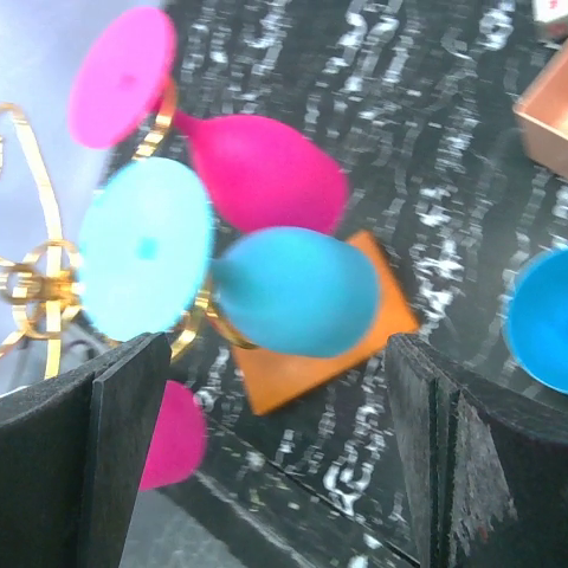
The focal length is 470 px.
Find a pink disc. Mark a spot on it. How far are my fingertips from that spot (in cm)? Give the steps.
Where the fingertips would meet: at (272, 341), depth ≈ 14.9 cm
Pink disc: at (180, 437), depth ≈ 34.5 cm
Ahead = object depth - fingertip depth = 34.5 - 14.9 = 19.6 cm
Right of the fingertips ≈ -7.9 cm
Down from the fingertips ≈ 9.4 cm
Total distance = sqrt(ahead^2 + right^2 + down^2) = sqrt(19.6^2 + (-7.9)^2 + 9.4^2) = 23.1 cm
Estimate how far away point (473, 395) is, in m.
0.090
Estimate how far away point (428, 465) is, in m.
0.104
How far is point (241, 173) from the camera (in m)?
0.277
